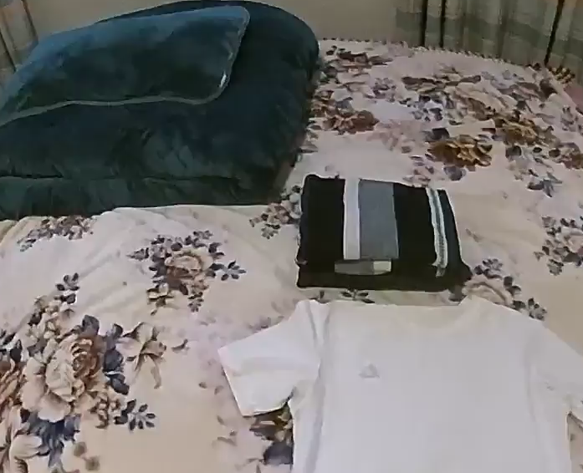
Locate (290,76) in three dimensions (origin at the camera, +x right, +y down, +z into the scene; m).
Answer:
(-0.003, -0.402, 1.241)

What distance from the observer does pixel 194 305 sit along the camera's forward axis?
0.896 m

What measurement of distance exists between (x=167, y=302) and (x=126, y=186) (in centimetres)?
34.0

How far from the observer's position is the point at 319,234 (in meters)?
0.891

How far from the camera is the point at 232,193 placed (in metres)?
1.073

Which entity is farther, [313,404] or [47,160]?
[47,160]

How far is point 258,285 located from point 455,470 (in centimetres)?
46.7

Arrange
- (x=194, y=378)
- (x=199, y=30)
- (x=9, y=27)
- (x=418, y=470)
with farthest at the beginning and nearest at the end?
(x=9, y=27), (x=199, y=30), (x=194, y=378), (x=418, y=470)

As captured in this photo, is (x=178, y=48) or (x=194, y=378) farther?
(x=178, y=48)

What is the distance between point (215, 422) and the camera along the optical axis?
0.728 metres

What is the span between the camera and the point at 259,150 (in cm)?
103.7

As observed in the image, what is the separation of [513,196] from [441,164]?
0.180m

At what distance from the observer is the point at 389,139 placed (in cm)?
121.4

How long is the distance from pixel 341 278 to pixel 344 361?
0.520ft

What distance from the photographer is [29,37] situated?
1.898 meters

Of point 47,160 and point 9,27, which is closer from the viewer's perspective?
point 47,160

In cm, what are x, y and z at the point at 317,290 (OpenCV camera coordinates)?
(4.6, 9.6, 91.1)

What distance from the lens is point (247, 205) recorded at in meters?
1.077

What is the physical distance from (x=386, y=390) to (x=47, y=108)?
3.478ft

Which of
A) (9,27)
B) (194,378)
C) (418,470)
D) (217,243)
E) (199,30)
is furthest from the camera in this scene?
(9,27)

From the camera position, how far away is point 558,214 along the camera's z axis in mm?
1038

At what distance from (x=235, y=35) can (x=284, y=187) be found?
445 mm

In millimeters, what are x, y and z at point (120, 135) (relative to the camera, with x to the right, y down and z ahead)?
(-377, -241, 1107)
